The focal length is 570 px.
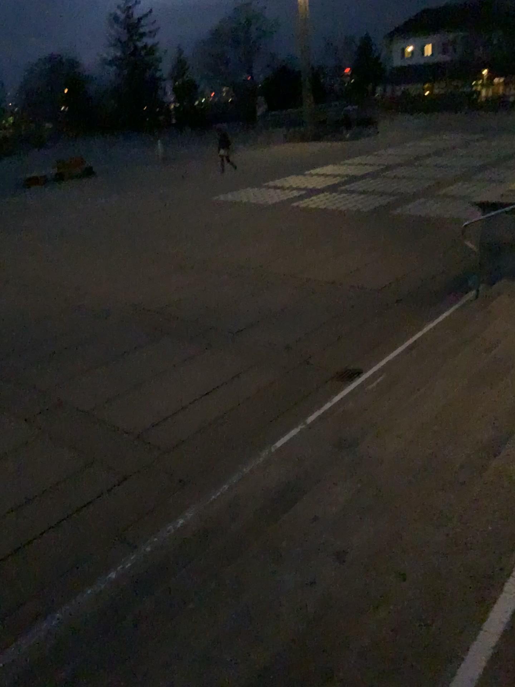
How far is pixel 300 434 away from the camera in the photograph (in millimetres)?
4258

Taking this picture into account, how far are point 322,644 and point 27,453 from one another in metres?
3.43

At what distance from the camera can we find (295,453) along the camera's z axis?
393 centimetres

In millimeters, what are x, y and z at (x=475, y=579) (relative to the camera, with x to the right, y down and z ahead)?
(743, 829, 1944)

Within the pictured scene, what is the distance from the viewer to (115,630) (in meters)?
2.62

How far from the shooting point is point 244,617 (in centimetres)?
230

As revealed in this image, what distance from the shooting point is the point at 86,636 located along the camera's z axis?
2.69 meters

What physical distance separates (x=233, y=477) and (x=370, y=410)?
3.58ft

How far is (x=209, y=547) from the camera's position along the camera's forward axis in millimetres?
3086

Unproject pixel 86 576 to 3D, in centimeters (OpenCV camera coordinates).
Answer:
(-99, 141, 333)

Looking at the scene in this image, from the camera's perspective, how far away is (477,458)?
272 centimetres

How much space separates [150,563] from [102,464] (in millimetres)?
1436

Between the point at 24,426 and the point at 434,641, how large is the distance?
4.11 meters

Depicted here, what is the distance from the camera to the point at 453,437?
3092 millimetres

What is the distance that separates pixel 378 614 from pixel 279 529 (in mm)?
1025

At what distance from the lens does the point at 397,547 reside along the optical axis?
2.31 meters

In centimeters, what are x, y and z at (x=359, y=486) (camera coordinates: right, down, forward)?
(55, 79, 303)
